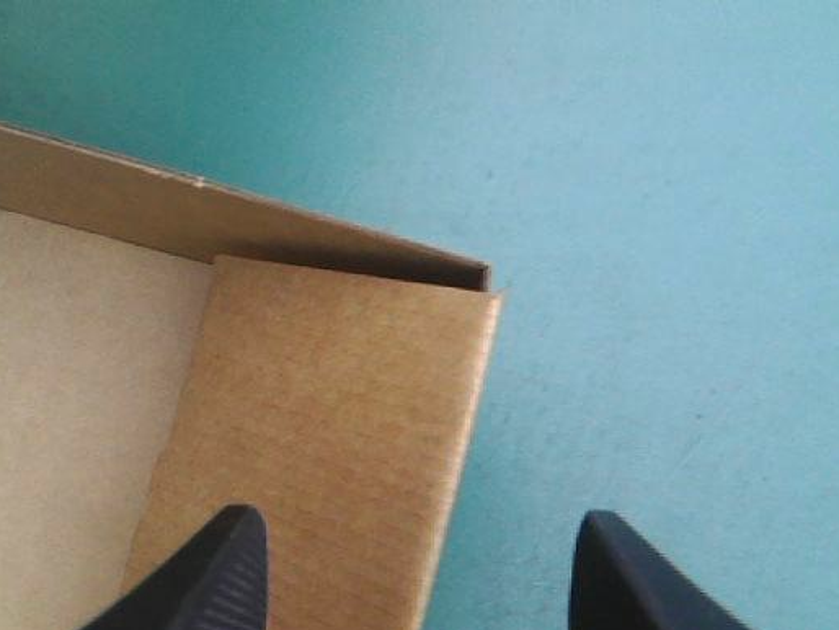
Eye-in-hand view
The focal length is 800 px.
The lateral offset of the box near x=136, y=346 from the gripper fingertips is 10cm left.
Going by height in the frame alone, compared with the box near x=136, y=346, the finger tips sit lower.
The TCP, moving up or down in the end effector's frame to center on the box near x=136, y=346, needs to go 2cm down.
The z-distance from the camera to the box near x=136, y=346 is 27cm.
